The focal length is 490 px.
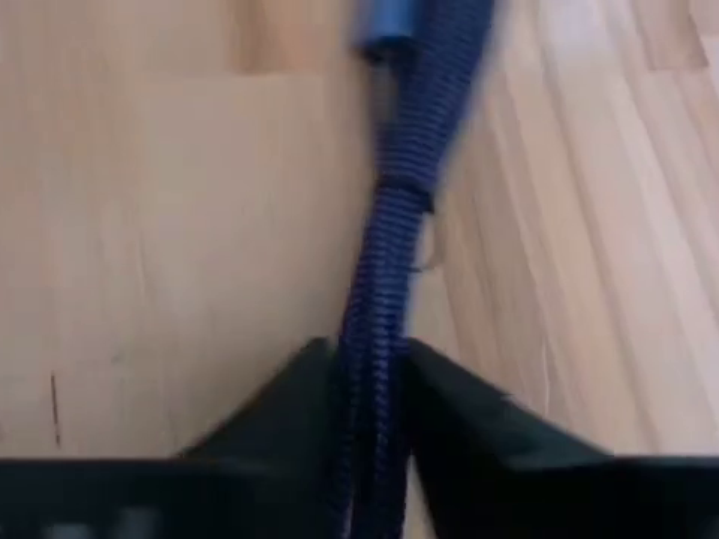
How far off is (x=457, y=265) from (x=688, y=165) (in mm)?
93

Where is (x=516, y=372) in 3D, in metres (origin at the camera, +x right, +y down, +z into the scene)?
(0.040, 0.027, 0.128)

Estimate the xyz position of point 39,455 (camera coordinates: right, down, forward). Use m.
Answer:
(-0.064, 0.037, 0.091)

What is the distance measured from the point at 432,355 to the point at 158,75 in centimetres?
9.2

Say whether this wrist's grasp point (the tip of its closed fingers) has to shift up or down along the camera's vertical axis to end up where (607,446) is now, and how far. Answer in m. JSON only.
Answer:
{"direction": "down", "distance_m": 0.028}

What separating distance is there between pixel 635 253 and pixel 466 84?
0.072 metres

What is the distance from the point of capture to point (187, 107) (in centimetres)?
11.4

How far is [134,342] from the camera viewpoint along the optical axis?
0.100m

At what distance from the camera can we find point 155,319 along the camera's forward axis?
0.336ft

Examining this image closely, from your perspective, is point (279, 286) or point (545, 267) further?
point (545, 267)

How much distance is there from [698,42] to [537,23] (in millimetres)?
66

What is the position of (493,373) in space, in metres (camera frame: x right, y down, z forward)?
(0.034, 0.027, 0.126)

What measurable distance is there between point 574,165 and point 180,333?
0.397 ft

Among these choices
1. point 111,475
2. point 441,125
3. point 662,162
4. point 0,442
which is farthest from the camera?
point 662,162

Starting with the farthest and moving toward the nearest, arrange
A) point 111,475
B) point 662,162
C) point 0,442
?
point 662,162, point 0,442, point 111,475

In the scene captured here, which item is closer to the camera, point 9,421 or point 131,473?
point 131,473

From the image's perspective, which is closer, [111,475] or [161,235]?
[111,475]

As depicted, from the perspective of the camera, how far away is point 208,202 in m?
0.111

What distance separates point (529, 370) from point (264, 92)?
0.100 meters

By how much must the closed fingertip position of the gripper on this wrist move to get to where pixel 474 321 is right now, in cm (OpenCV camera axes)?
(2.7, -0.6, 1.8)

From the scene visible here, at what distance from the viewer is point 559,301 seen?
0.137 metres

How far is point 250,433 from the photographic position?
0.202 feet

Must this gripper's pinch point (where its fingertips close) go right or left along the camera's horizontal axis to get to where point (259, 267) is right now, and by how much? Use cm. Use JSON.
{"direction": "left", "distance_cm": 2.6}

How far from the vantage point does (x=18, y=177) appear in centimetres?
9.9

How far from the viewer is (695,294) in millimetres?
153

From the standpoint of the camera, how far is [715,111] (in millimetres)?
172

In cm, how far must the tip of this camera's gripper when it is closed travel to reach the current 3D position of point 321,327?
1.3
